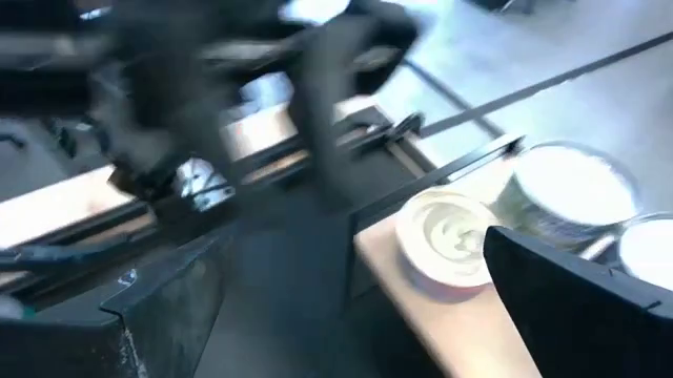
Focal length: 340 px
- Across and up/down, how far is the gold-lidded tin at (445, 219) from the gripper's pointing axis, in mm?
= 79 to the right, 68 down
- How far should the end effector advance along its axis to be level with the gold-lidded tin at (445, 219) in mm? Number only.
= 161
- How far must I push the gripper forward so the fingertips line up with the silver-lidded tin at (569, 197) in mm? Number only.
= 152
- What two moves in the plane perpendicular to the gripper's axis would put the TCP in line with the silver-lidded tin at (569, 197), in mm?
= 172 to the right, 45 down
